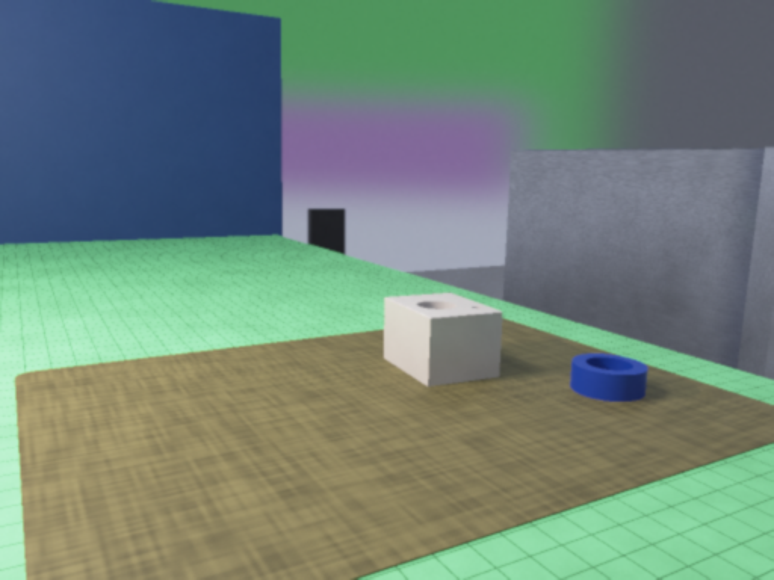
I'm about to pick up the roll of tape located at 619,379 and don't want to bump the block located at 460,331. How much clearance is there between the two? roughly 2 in
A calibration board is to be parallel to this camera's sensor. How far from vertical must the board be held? roughly 11 deg
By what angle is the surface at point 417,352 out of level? roughly 90 deg
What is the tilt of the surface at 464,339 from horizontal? roughly 90 deg
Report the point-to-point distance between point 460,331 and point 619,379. roughly 4 in
